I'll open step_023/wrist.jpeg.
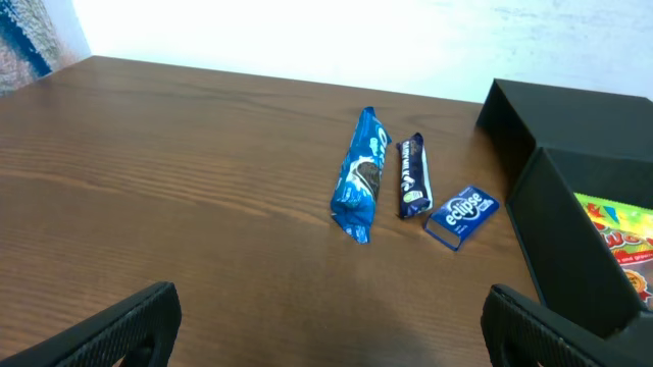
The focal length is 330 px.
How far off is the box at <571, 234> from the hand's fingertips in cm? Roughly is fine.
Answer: 25 cm
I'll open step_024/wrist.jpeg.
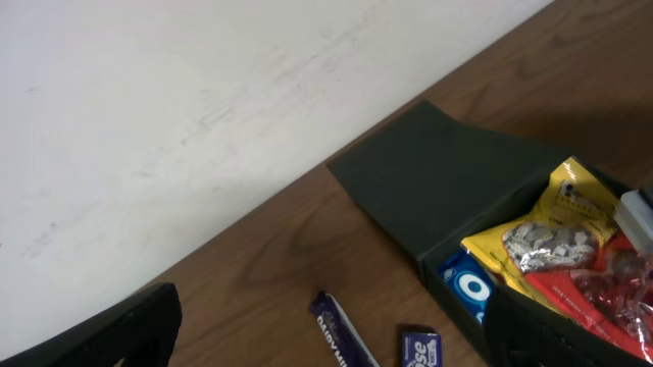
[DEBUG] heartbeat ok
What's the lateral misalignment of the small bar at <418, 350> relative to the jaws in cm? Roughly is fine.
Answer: right 9 cm
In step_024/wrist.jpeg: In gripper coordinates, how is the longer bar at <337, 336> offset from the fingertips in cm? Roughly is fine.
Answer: right 1 cm, down 23 cm, forward 18 cm
